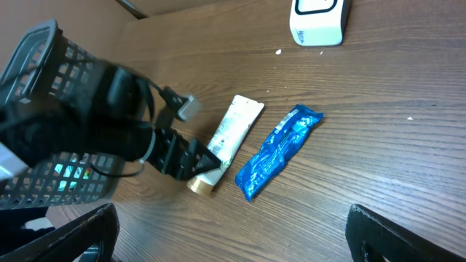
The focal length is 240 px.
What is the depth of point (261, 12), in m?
0.564
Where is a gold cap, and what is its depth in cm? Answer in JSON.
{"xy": [198, 185], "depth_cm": 45.1}
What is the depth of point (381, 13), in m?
0.403
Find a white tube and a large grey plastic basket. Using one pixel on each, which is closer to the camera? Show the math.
White tube: at (245, 108), depth ≈ 48.0 cm
Large grey plastic basket: at (62, 182), depth ≈ 55.1 cm
Compare the depths: 48.0 < 55.1
Closer: white tube
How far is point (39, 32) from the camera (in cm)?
58.3
